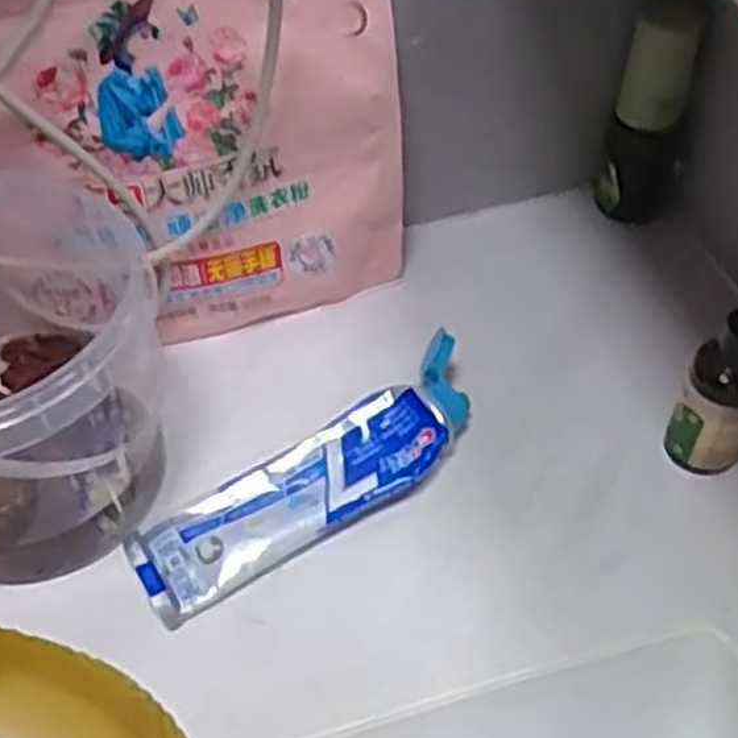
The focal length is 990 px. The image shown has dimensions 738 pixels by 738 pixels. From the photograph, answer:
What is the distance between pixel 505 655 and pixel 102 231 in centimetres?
29.4

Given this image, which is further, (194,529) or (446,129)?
(446,129)

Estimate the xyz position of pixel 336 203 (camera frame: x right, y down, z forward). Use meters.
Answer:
(-0.018, -0.093, 0.563)

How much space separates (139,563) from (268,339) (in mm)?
166

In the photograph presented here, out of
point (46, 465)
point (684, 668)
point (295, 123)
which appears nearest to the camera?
point (46, 465)

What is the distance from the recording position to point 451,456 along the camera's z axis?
529mm

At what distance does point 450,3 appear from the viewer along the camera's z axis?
54.0 cm

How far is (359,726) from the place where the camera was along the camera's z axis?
1.439ft

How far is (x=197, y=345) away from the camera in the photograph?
1.945ft

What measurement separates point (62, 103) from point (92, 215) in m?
0.059

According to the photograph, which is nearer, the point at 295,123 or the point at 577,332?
the point at 295,123

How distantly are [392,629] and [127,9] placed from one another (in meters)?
0.314

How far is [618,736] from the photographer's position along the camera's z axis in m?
0.468

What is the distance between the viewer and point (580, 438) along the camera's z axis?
55.3cm

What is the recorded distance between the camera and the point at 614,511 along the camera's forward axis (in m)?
0.517

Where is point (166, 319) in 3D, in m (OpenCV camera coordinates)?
(-0.118, -0.029, 0.573)

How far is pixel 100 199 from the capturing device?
1.620ft

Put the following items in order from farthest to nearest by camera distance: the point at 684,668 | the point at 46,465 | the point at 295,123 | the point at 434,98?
the point at 434,98, the point at 295,123, the point at 684,668, the point at 46,465

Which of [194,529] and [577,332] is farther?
[577,332]

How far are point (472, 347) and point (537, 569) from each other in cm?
15.1

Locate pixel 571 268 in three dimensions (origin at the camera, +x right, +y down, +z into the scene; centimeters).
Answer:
(12.9, -6.4, 64.3)

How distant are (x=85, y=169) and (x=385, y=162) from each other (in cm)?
16.9

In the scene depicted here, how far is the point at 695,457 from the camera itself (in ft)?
1.680
